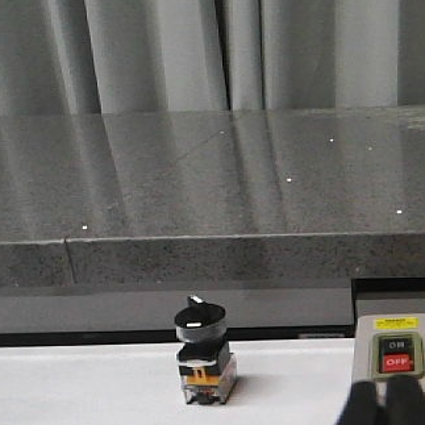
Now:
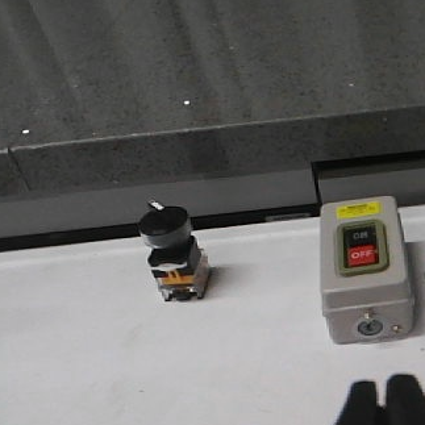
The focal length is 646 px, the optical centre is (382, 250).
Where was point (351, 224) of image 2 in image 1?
[388, 334]
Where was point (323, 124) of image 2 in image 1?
[368, 241]
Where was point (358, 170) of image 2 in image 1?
[398, 295]
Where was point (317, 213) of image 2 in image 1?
[352, 332]
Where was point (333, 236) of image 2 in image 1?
[369, 343]
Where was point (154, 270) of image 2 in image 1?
[181, 366]
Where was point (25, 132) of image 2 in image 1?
[84, 228]
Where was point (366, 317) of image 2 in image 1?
out of view
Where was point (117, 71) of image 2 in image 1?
[180, 190]
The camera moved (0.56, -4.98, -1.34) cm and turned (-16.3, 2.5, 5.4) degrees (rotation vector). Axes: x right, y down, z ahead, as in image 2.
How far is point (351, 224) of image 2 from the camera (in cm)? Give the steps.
In image 1: (388, 334)
Lens distortion: small
With the camera's turn undone = (388, 334) rotated by (16.3, -2.5, -5.4) degrees = (359, 150)
Shift in y = 150 - 224 = -74 px
Pixels from centre = 150 - 250 = -100 px
Depth = (focal length * move down - pixels from centre * move ahead) / shift = (646 * (-4.98) - (-100) * (-1.34)) / (-74) = (-3217.08 - 134) / (-74) = -3351.08 / (-74) = 45.3 cm
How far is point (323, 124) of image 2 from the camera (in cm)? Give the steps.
In image 1: (368, 241)
Lens distortion: small
With the camera's turn undone = (368, 241) rotated by (16.3, -2.5, -5.4) degrees = (328, 54)
Shift in y = 54 - 124 = -70 px
Pixels from centre = 54 - 250 = -196 px
Depth = (focal length * move down - pixels from centre * move ahead) / shift = (646 * (-4.98) - (-196) * (-1.34)) / (-70) = (-3217.08 - 262.64) / (-70) = -3479.72 / (-70) = 49.7 cm
